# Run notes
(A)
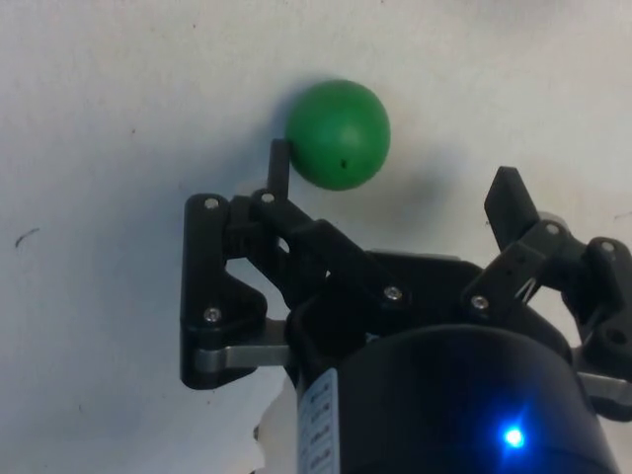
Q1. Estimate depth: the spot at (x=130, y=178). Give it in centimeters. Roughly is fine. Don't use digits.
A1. twenty-seven centimetres

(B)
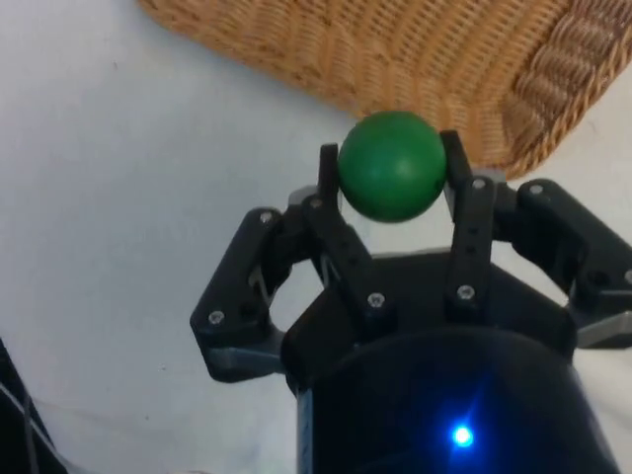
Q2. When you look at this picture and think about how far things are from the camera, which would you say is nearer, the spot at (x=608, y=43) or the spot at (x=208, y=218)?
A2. the spot at (x=608, y=43)

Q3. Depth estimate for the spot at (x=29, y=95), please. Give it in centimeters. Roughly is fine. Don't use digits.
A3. forty-five centimetres

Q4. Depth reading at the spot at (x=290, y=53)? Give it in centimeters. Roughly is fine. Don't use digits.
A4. thirty-seven centimetres

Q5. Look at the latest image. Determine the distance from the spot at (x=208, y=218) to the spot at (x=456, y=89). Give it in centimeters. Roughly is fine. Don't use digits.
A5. twenty-three centimetres

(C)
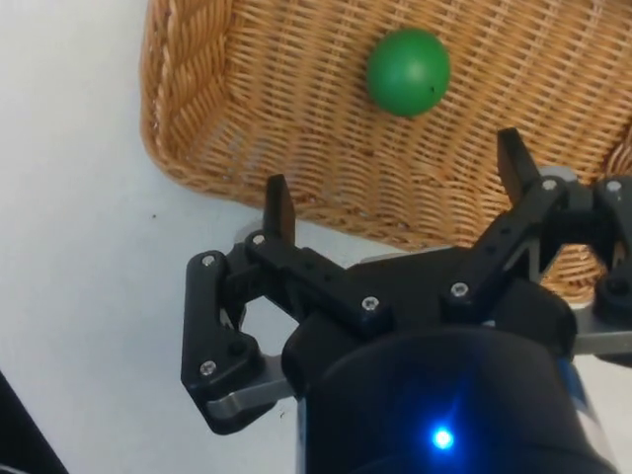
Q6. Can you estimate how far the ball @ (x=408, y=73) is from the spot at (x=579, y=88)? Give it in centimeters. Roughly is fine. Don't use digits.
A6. eleven centimetres

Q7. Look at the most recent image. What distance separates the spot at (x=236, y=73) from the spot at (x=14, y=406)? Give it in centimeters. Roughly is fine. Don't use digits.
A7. thirty-eight centimetres

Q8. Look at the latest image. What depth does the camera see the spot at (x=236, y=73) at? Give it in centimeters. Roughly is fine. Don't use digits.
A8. thirty-four centimetres

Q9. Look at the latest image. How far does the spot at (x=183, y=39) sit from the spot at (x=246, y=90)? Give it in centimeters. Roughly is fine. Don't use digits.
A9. six centimetres

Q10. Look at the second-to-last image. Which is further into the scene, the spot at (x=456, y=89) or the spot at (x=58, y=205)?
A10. the spot at (x=58, y=205)

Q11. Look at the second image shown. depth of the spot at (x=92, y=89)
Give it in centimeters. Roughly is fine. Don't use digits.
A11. forty-four centimetres

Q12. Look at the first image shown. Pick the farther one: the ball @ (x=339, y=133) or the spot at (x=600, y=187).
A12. the spot at (x=600, y=187)

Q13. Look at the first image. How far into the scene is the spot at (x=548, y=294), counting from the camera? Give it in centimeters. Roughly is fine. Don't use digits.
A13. thirty-four centimetres

